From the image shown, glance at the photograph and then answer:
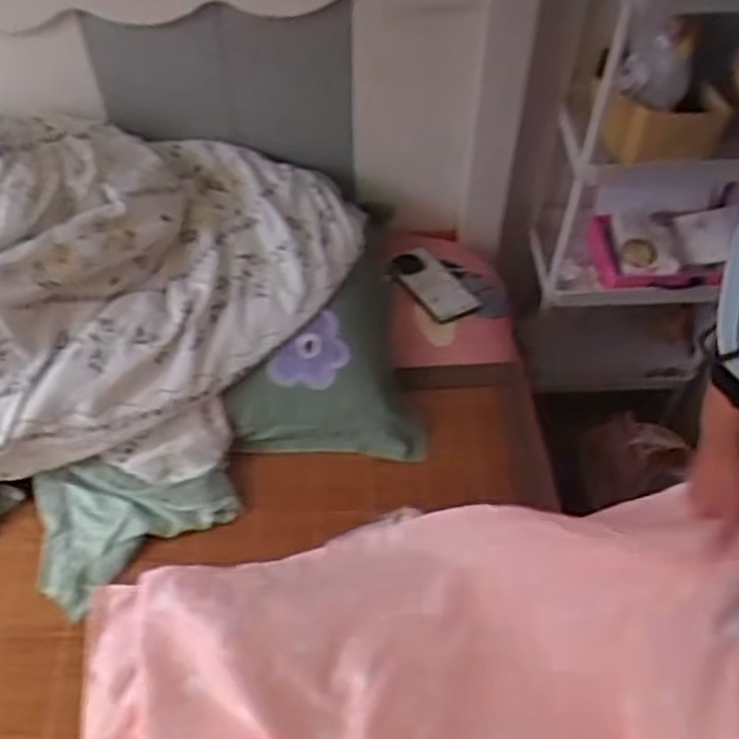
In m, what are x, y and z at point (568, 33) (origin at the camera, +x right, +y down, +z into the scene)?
(0.262, -0.442, 1.030)

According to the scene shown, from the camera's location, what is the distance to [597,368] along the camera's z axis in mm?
1458

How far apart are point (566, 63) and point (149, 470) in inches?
30.47

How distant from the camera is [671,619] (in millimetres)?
742

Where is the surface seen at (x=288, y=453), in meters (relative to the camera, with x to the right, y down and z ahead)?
(-0.106, 0.110, 1.024)

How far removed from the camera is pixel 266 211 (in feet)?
3.442

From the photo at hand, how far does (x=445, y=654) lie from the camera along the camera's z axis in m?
0.851

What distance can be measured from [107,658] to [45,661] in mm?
72

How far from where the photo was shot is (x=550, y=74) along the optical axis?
3.547 ft

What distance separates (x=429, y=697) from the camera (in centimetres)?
79.9

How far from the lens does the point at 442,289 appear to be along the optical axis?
1154 mm

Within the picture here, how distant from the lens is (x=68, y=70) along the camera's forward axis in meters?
0.989

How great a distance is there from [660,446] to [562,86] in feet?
2.073

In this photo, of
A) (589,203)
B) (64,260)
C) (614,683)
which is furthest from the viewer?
(589,203)

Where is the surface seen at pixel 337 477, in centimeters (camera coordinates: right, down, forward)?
(-4.1, 13.9, 100.6)

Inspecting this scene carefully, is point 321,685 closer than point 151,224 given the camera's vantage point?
Yes

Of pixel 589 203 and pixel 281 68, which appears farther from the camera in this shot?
pixel 589 203

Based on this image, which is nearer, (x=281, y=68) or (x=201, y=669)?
(x=201, y=669)

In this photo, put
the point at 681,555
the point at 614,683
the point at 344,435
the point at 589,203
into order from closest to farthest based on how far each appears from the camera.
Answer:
the point at 681,555 < the point at 614,683 < the point at 344,435 < the point at 589,203

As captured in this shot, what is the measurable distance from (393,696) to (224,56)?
792 mm

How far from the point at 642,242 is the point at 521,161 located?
9.15 inches

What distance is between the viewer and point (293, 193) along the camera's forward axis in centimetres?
106.6

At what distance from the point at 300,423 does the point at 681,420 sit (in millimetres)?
763
